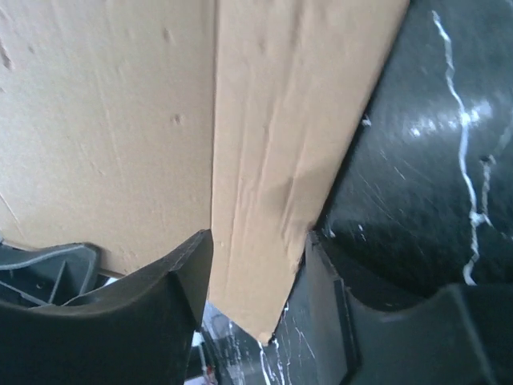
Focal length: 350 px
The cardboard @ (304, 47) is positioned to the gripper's right.
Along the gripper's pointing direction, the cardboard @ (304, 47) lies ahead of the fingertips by 24 mm.
